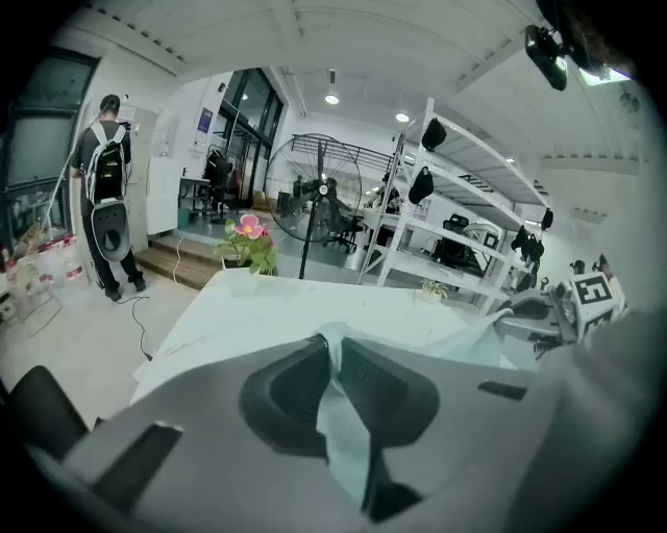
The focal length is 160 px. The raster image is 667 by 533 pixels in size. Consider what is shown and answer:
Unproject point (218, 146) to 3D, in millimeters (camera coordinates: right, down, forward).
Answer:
(-2644, -2702, 2655)

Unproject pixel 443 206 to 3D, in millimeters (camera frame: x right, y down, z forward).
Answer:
(3777, -1918, 4561)

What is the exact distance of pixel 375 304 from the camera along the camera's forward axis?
0.396 meters

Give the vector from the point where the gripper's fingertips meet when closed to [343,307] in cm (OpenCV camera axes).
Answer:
(1.6, 5.0, 24.2)

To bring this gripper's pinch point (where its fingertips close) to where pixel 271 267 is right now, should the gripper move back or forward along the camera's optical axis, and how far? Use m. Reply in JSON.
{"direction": "forward", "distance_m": 0.201}

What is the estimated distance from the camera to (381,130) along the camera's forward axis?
5364 mm

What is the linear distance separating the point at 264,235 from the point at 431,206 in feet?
20.641

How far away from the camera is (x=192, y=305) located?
22.3 cm

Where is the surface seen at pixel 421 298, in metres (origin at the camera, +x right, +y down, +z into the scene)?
(0.306, 0.123, 0.493)

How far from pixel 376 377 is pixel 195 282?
1729 millimetres

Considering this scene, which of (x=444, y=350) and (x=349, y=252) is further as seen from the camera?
(x=349, y=252)

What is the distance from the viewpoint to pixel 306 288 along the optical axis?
15.38 inches

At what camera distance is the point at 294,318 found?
11.12 inches

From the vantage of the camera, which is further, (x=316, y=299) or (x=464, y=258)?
(x=464, y=258)

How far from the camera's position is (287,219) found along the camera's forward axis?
105.2 cm

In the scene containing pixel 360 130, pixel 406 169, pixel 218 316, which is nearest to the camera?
pixel 218 316

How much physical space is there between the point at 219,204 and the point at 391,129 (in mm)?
7071

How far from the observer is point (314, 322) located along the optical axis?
286mm

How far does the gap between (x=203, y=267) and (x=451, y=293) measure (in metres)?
3.280

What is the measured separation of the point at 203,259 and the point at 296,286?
5.690 ft

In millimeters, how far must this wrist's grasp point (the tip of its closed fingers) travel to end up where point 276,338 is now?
164

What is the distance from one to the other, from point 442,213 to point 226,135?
6.807 m

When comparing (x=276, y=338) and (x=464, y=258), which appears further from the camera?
(x=464, y=258)

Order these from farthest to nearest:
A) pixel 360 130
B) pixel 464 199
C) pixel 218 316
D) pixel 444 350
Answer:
pixel 360 130 → pixel 464 199 → pixel 444 350 → pixel 218 316

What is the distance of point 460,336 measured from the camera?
12.64 inches

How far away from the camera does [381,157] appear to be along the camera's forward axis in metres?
5.900

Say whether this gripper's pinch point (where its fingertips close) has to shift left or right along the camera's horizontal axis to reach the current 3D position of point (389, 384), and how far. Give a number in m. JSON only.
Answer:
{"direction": "right", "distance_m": 0.021}
